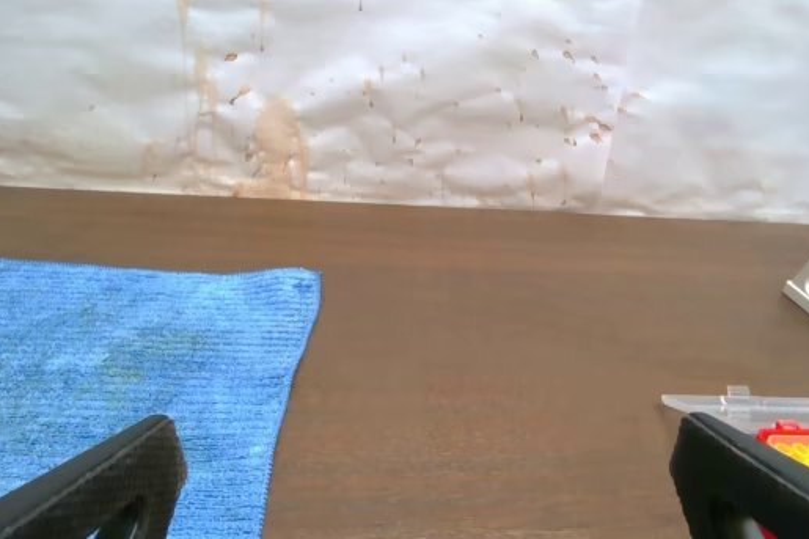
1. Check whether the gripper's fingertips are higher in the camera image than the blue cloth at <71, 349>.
no
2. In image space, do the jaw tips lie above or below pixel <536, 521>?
above
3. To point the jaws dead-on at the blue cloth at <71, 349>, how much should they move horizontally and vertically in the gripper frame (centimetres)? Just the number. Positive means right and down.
-25.8, 14.5
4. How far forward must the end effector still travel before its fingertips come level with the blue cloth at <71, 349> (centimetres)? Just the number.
20.6
